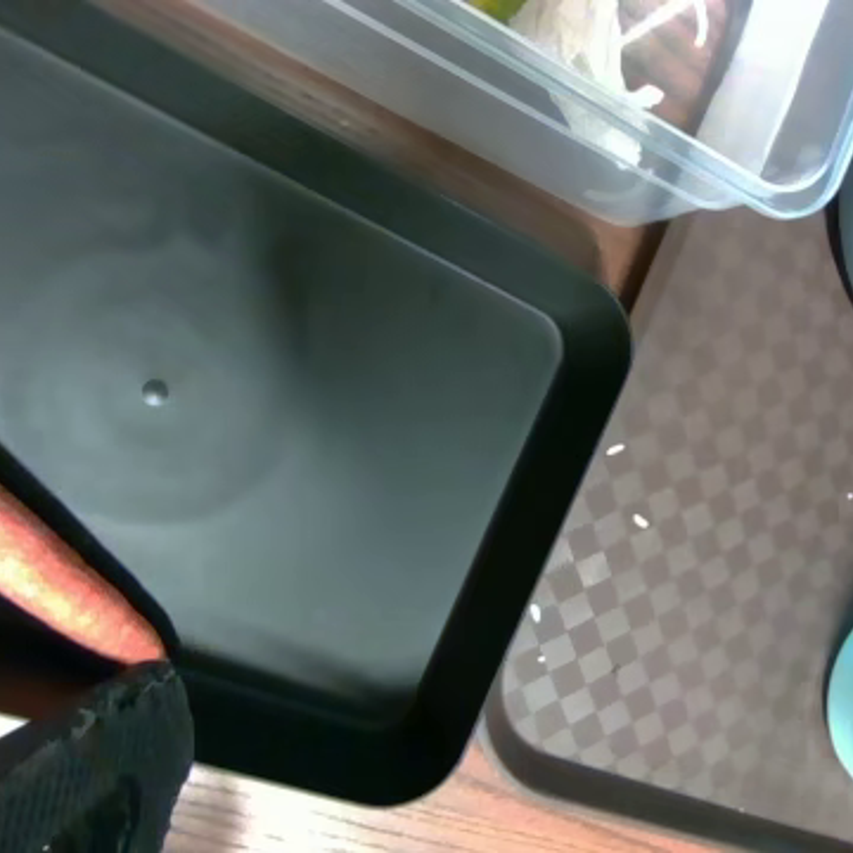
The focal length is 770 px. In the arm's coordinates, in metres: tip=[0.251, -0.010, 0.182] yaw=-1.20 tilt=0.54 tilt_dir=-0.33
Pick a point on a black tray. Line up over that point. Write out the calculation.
Black tray: at (276, 370)
Going straight down, the gripper lands at: (344, 493)
Gap right in the image ≈ -0.023 m
Gap up in the image ≈ 0.043 m
Image right, in the arm's axes = (cos(yaw), sin(yaw)) = (cos(-1.20), sin(-1.20)) = (0.362, -0.932)
Image up, in the arm's axes = (-sin(yaw), cos(yaw)) = (0.932, 0.362)
Move = gap right × image right + gap up × image up = -0.023 × (0.362, -0.932) + 0.043 × (0.932, 0.362) = (0.032, 0.037) m
Goal = tip + move = (0.251, -0.010) + (0.032, 0.037) = (0.283, 0.027) m
Length of the move = √(0.032² + 0.037²) = 0.049 m
Lined up to begin with (within 0.02 m)? 0.049 ≥ 0.02, so no
